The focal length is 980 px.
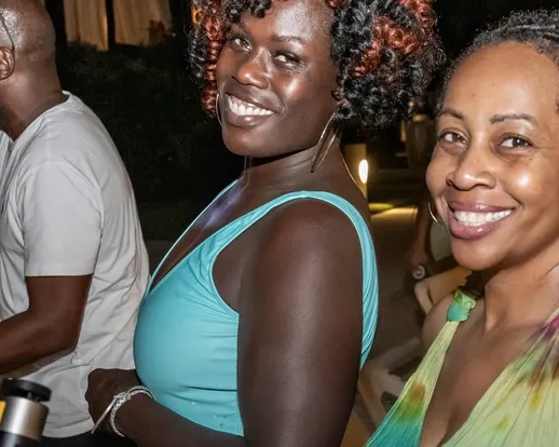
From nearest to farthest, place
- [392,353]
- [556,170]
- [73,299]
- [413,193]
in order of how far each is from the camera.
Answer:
[556,170], [73,299], [392,353], [413,193]

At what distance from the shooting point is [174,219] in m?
16.9

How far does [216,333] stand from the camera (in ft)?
6.25

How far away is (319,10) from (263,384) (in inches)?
32.8

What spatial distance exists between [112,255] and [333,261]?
1416 mm

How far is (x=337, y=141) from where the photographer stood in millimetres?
2196

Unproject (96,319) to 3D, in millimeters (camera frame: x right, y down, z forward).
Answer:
(-561, 300, 3091)

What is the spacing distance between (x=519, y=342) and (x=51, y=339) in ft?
5.13

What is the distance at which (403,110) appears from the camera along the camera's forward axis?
235 cm

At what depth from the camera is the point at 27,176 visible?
2.97 m

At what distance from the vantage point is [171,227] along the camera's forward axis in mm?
16018

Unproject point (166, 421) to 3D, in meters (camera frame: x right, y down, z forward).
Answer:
(-0.22, 0.38, 1.87)

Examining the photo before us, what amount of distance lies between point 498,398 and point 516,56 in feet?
1.90

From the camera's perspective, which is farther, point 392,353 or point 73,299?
point 392,353

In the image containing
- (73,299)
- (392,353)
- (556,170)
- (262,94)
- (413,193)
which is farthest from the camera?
(413,193)

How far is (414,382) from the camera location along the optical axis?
185 cm

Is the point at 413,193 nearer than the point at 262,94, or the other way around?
the point at 262,94

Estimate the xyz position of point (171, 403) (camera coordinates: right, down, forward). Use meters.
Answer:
(-0.22, 0.36, 1.99)

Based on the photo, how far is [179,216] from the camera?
1737 centimetres

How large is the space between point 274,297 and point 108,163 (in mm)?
1469

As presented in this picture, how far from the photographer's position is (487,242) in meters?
1.66

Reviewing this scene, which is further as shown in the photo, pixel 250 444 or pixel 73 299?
pixel 73 299

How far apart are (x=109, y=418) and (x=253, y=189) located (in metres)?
0.57
